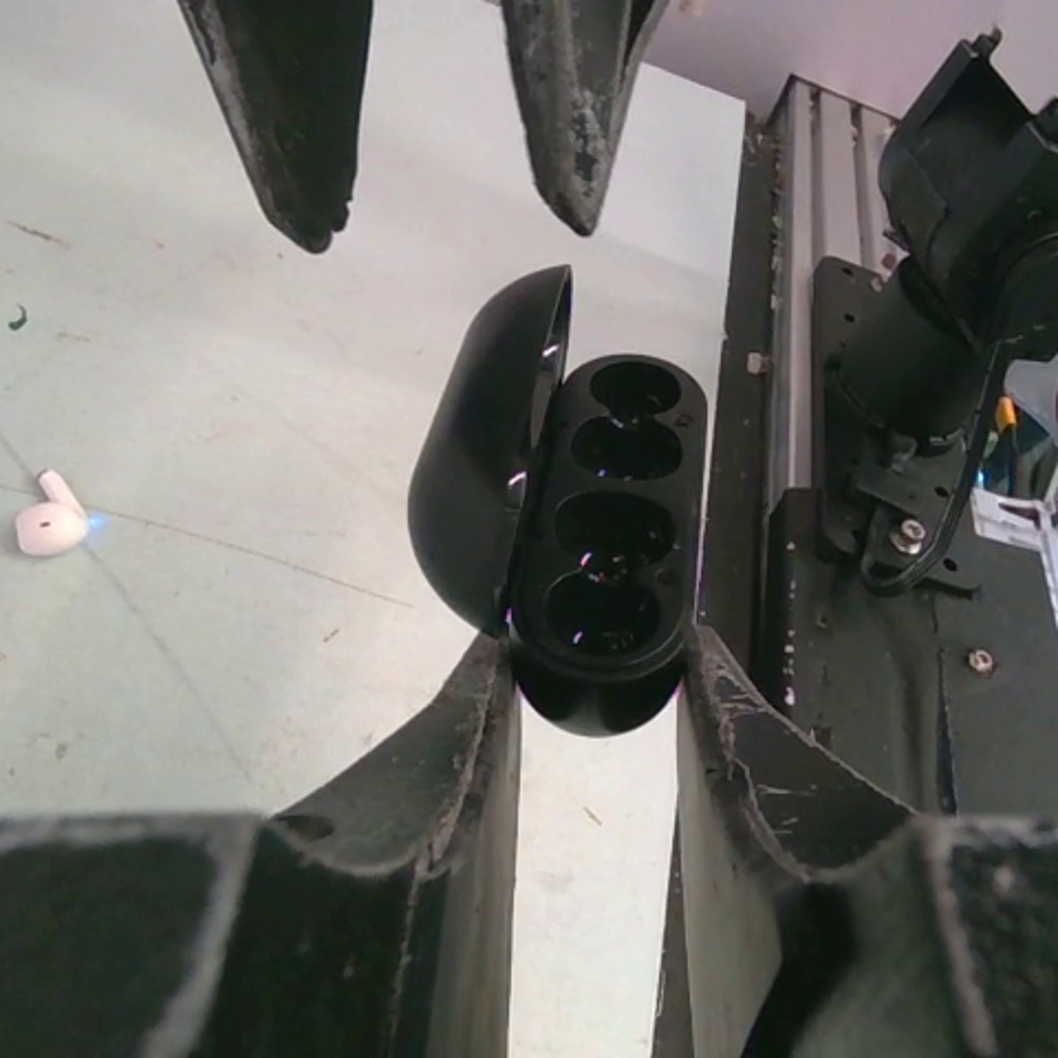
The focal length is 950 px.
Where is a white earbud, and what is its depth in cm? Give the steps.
Location: (49, 525)
Endpoints: (36, 557), (69, 487)
Span in pixels = sqrt((69 - 36)^2 + (557 - 487)^2) = 77 px
Real span: about 2.4 cm
Depth = focal length * real span / span in pixels = 950 * 2.4 / 77 = 29.6 cm
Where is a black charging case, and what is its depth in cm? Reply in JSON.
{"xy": [607, 519], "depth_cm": 13.2}
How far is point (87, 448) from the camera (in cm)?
29.9
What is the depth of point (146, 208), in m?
0.371
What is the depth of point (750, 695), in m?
0.117
